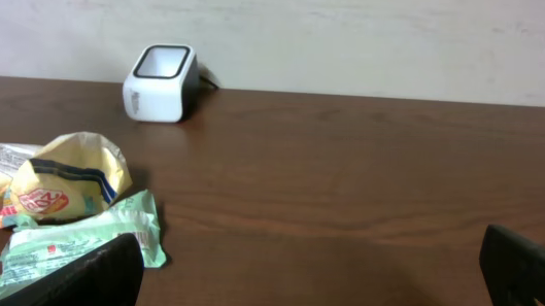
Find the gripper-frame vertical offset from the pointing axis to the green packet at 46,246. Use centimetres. 11.3 centimetres down
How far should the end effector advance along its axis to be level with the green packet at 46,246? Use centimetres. 12.7 centimetres
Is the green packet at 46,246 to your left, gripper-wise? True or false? true
